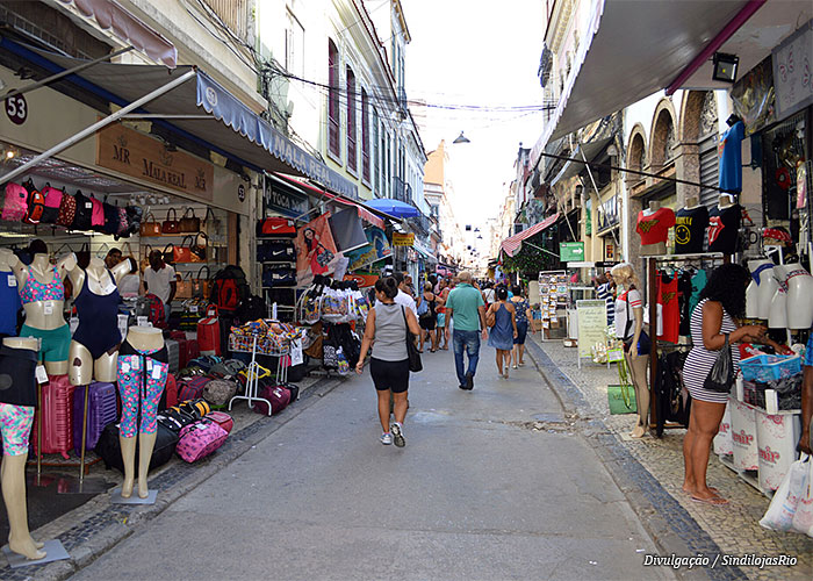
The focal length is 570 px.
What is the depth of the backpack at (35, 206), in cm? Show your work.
Edge pixels: (37, 189), (32, 224)
Real span ≈ 35.8 cm
Apparent span = √((37 − 32)² + (224 − 189)²) = 35 px
Distance from the camera = focal length × real span ÷ apparent span = 570 × 35.8 ÷ 35 = 583.0 cm
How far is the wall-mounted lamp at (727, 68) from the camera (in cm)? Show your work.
Edge pixels: (726, 52), (726, 83)
Real span ≈ 27.4 cm
Apparent span = 83 − 52 = 31 px
Distance from the camera = focal length × real span ÷ apparent span = 570 × 27.4 ÷ 31 = 503.8 cm
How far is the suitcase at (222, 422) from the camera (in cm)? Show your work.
Edge pixels: (207, 413), (231, 431)
Real span ≈ 31.3 cm
Apparent span = √((231 − 207)² + (431 − 413)²) = 30 px
Distance from the camera = focal length × real span ÷ apparent span = 570 × 31.3 ÷ 30 = 594.7 cm
